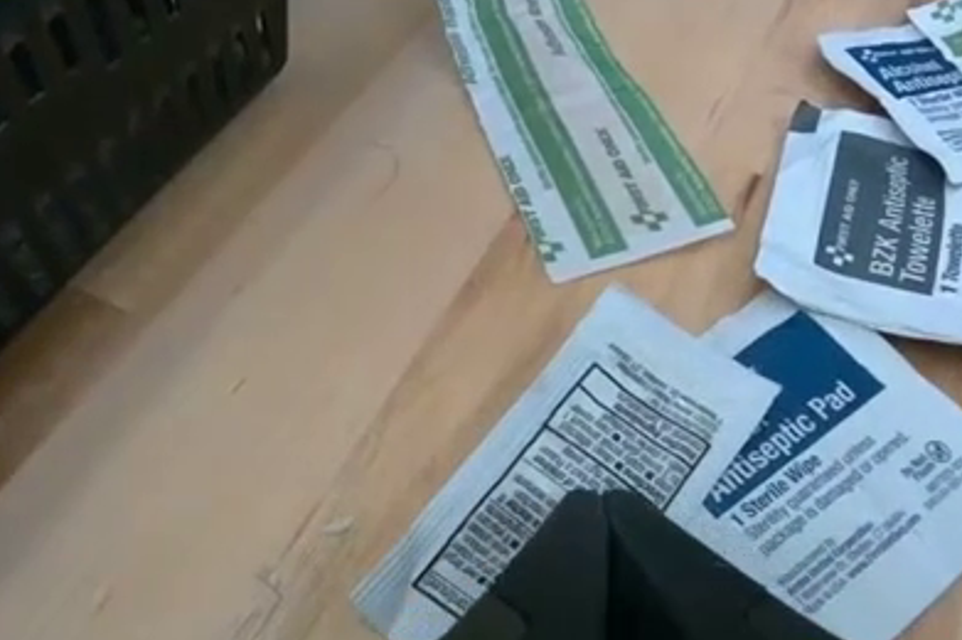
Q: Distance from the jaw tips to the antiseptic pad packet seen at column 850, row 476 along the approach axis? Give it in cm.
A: Around 0.9 cm forward.
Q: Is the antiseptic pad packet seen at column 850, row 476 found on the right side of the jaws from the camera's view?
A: Yes
